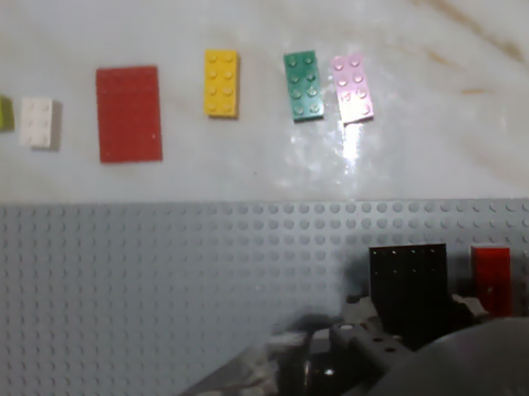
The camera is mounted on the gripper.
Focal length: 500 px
In reality, the small red block seen at [127, 85] is 1.3 inches wide.
The maximum extent of the small red block seen at [127, 85] is roughly 1.9 inches.
